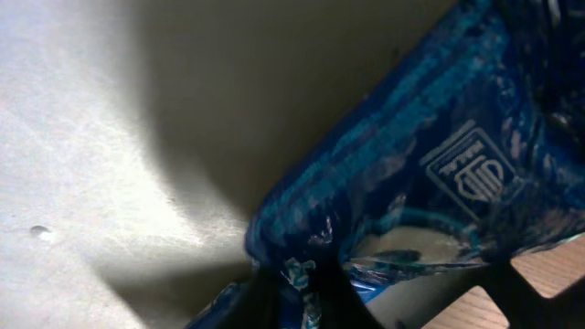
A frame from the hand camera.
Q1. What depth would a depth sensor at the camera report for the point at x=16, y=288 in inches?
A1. It's about 4.2 in away.

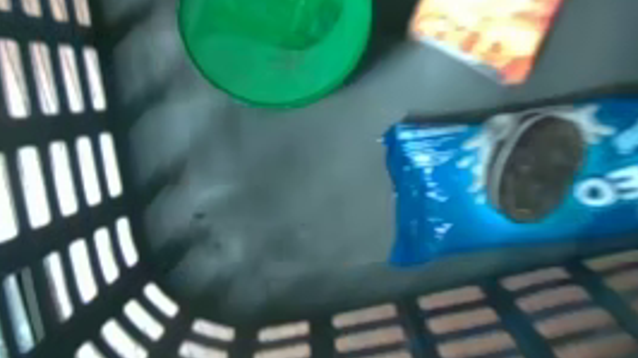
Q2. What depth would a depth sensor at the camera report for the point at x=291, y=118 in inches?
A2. It's about 13.6 in away.

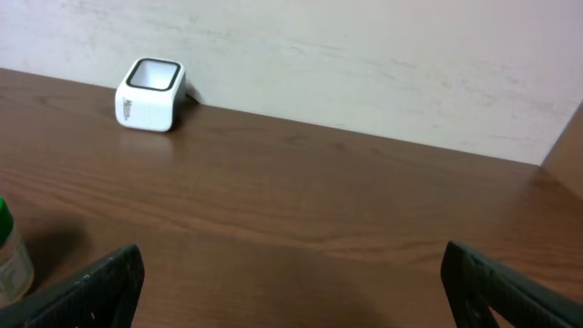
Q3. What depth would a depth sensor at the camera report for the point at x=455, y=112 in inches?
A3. It's about 23.3 in away.

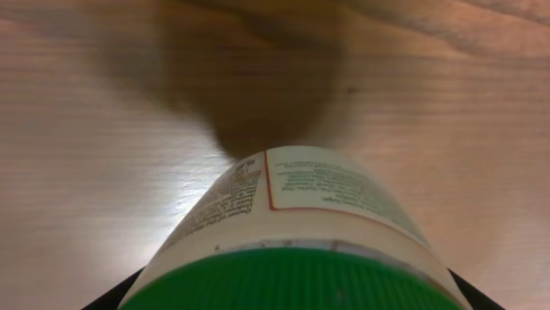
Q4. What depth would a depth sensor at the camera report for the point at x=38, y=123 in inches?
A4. It's about 5.5 in away.

